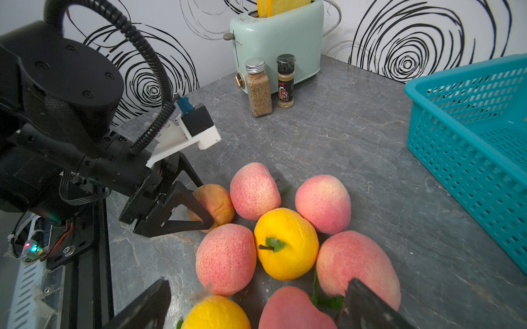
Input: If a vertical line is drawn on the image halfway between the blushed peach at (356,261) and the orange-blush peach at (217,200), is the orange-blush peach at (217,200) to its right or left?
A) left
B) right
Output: A)
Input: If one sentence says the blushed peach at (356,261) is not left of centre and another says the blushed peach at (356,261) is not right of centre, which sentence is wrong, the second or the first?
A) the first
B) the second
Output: B)
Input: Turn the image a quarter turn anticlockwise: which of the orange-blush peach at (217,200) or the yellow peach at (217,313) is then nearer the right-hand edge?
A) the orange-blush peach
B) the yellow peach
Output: B)
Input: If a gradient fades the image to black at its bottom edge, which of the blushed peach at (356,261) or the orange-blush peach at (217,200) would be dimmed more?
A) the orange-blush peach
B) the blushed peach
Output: B)
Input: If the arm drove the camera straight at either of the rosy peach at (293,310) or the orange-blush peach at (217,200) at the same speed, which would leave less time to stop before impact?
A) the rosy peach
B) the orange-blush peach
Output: A)
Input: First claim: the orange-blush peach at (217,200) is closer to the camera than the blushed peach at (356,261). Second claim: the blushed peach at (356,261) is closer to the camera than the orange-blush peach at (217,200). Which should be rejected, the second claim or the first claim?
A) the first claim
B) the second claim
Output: A)
